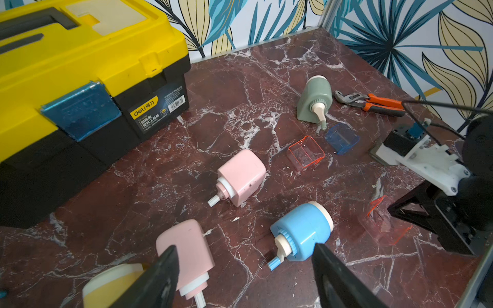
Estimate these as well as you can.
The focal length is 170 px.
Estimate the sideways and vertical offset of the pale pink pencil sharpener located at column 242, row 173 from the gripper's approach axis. Left by 0.2 inches, then down by 2.3 inches.
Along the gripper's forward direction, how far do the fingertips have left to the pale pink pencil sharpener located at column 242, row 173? 6.3 inches.
